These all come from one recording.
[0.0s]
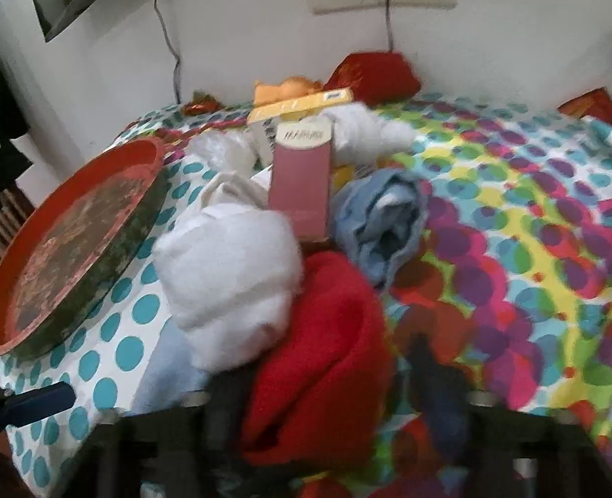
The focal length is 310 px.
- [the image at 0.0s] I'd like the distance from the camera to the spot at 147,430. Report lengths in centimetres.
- 6.4 cm
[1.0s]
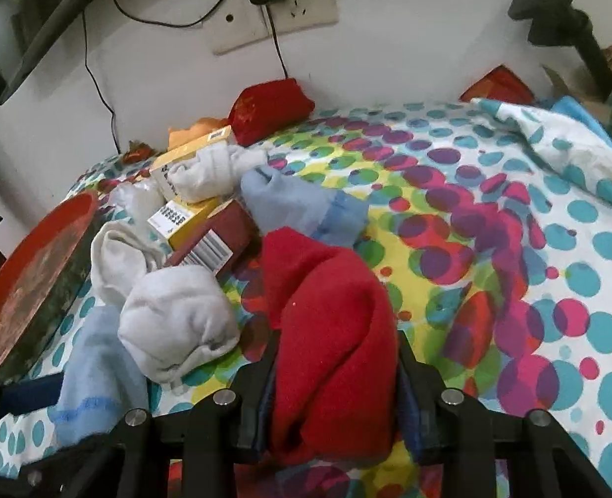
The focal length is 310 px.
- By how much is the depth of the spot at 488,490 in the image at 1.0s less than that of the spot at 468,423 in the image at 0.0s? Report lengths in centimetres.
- 2.2 cm
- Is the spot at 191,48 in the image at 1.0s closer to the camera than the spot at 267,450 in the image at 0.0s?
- no
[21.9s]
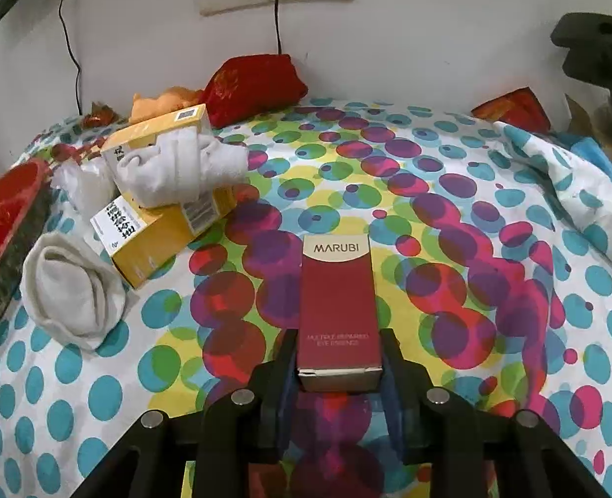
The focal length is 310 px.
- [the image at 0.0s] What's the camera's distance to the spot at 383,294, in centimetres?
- 14.9 cm
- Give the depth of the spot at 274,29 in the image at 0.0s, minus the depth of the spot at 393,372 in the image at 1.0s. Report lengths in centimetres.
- 24.6 cm
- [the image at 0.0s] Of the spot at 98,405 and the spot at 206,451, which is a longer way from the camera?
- the spot at 98,405
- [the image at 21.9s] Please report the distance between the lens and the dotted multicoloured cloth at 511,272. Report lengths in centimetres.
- 10.8 cm
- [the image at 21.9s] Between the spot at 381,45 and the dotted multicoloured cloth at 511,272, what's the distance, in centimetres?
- 18.8 cm
